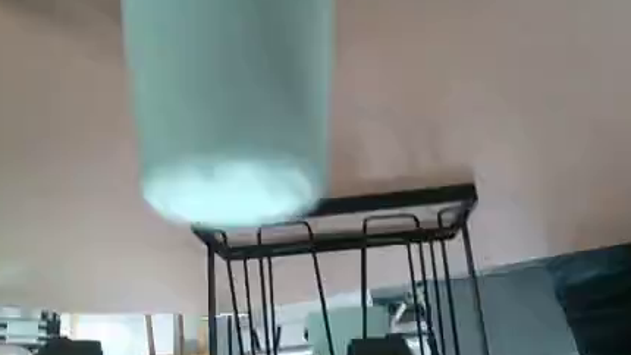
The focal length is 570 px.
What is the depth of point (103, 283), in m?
0.695
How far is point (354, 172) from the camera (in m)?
0.391
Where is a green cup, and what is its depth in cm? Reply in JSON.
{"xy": [225, 60], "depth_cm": 15.9}
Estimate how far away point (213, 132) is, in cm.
15.2
